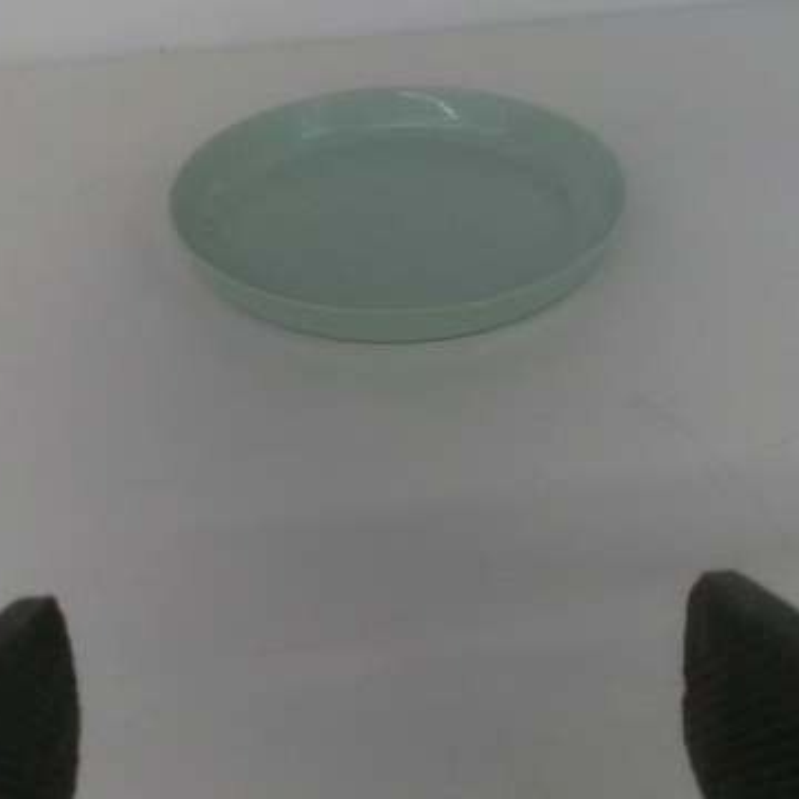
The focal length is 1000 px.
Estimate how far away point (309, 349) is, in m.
0.364
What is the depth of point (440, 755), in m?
0.238
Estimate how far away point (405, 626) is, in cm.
26.7
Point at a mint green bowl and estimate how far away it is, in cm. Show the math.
Position in the image: (396, 214)
Opposite edges: (172, 215), (618, 215)
Size in pixels = 618 − 172 = 446 px
True size ≈ 18.2 cm
Distance = focal length × true size / size in pixels = 1000 × 18.2 / 446 = 40.8 cm
